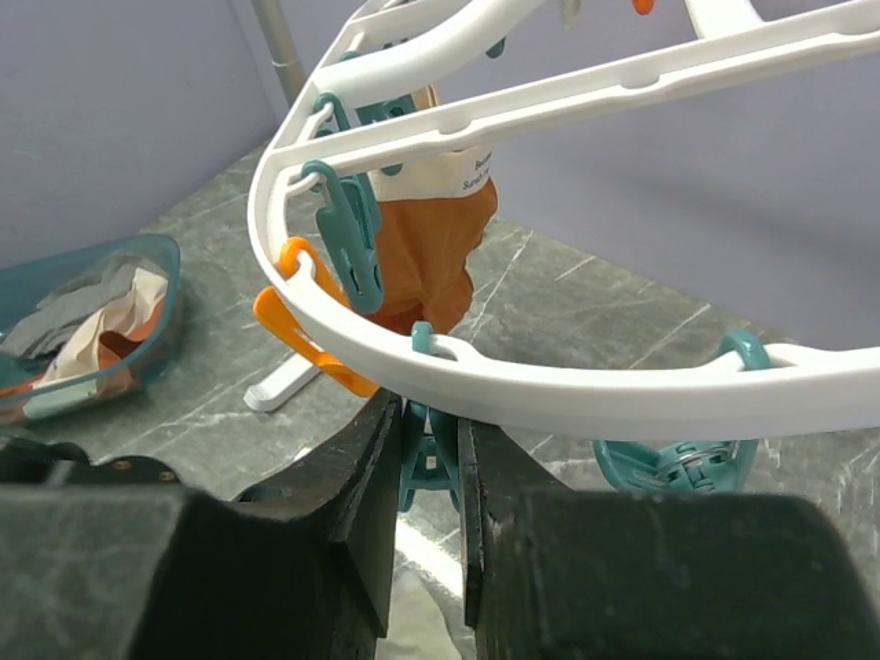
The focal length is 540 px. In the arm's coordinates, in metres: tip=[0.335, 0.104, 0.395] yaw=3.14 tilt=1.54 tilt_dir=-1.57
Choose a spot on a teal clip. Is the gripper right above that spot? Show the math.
Teal clip: pixel (435, 446)
Spot straight below the gripper: (431, 393)
Gap right in the picture: about 0.002 m
Gap up in the picture: about -0.019 m
Picture right, in the arm's axes = (cos(yaw), sin(yaw)) = (cos(3.14), sin(3.14)) = (-1.000, 0.002)
Picture up, in the arm's axes = (-sin(yaw), cos(yaw)) = (-0.002, -1.000)
Move = gap right * picture right + gap up * picture up = 0.002 * (-1.000, 0.002) + (-0.019) * (-0.002, -1.000) = (-0.002, 0.019) m
Target = tip + move = (0.335, 0.104) + (-0.002, 0.019) = (0.333, 0.123) m
Length of the move = sqrt((-0.002)^2 + 0.019^2) = 0.019 m
Lined up (within 0.02 m)? 0.019 < 0.02, so yes
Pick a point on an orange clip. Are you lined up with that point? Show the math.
Orange clip: pixel (270, 310)
Spot straight below the gripper: (431, 393)
Gap right in the picture: about -0.050 m
Gap up in the picture: about 0.029 m
Picture right, in the arm's axes = (cos(yaw), sin(yaw)) = (cos(3.14), sin(3.14)) = (-1.000, 0.002)
Picture up, in the arm's axes = (-sin(yaw), cos(yaw)) = (-0.002, -1.000)
Move = gap right * picture right + gap up * picture up = -0.050 * (-1.000, 0.002) + 0.029 * (-0.002, -1.000) = (0.050, -0.029) m
Target = tip + move = (0.335, 0.104) + (0.050, -0.029) = (0.385, 0.075) m
Length of the move = sqrt(0.050^2 + (-0.029)^2) = 0.058 m
Lined up (within 0.02 m)? 0.058 >= 0.02, so no
